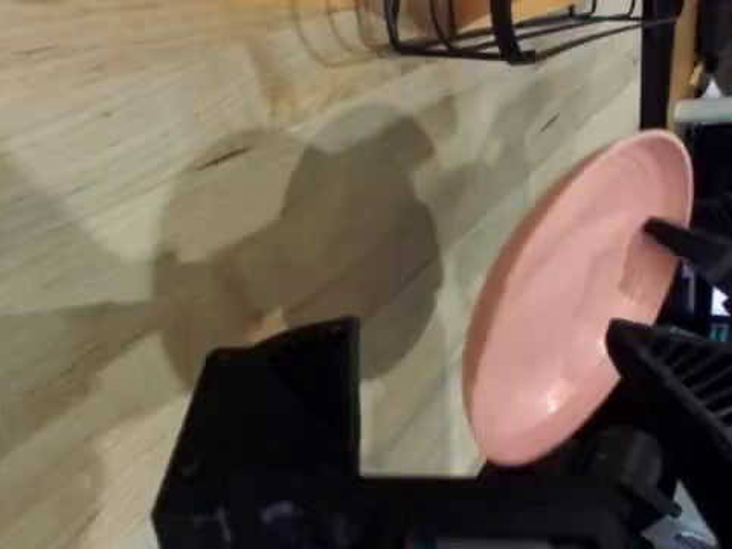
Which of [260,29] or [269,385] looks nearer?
[269,385]

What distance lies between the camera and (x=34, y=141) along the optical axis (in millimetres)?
198

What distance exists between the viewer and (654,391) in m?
0.160

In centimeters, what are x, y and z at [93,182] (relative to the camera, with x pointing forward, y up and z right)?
(21.6, 3.6, -10.6)

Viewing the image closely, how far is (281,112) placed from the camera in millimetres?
286

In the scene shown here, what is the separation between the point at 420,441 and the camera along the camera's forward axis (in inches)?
18.37

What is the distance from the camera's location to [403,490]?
100mm

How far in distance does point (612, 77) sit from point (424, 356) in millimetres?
490

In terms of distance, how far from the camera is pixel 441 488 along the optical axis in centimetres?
10.0

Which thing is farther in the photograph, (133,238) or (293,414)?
(133,238)

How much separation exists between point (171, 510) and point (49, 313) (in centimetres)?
14.1

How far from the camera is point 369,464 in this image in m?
0.405

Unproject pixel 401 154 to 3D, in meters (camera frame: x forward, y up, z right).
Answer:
(0.376, 0.081, 0.024)

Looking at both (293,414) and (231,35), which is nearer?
(293,414)

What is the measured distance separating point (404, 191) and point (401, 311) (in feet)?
0.289

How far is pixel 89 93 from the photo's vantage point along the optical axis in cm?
21.0

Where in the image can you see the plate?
(571, 305)

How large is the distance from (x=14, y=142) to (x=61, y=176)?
0.062ft
